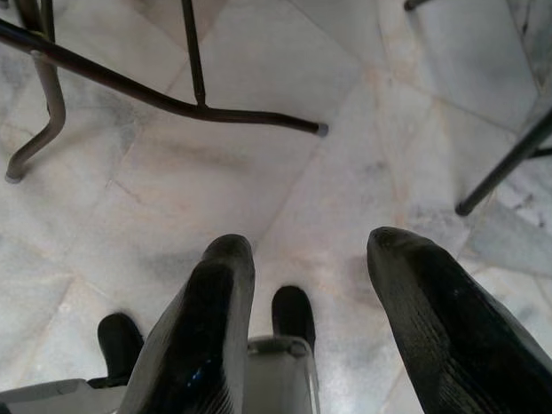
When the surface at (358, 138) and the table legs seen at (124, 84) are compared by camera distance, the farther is the surface at (358, 138).
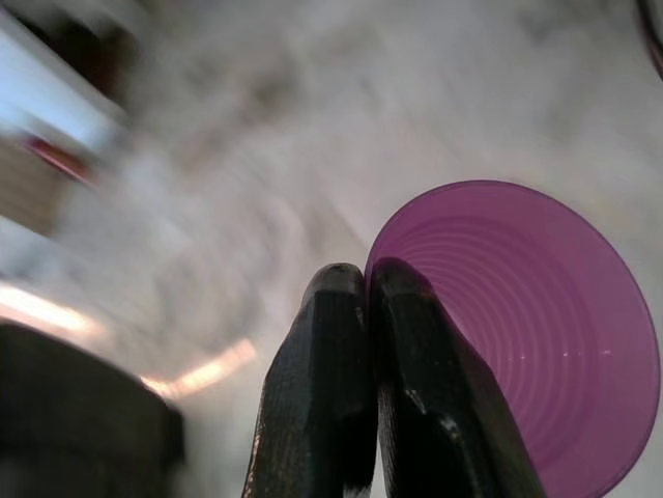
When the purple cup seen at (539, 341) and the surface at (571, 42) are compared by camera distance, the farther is the surface at (571, 42).
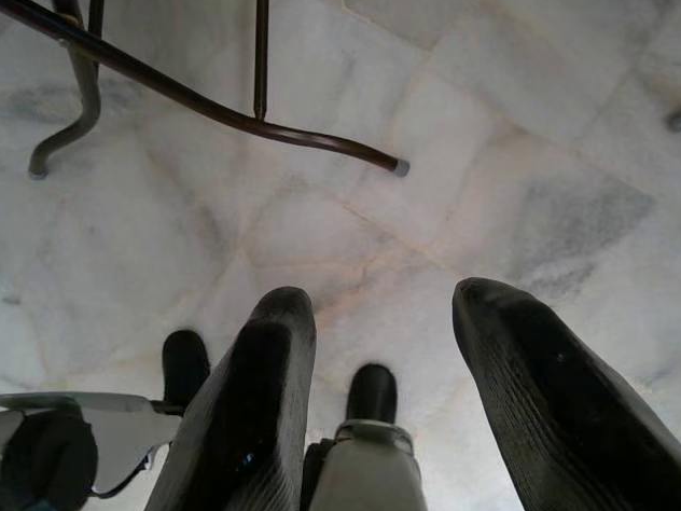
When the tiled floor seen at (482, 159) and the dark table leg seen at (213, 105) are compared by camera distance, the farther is the tiled floor.
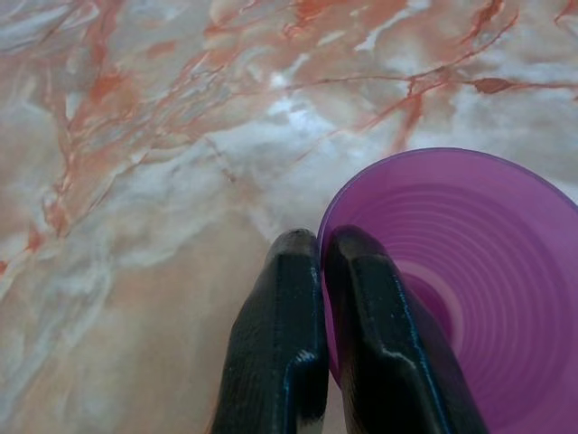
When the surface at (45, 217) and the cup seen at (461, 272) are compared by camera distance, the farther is the surface at (45, 217).
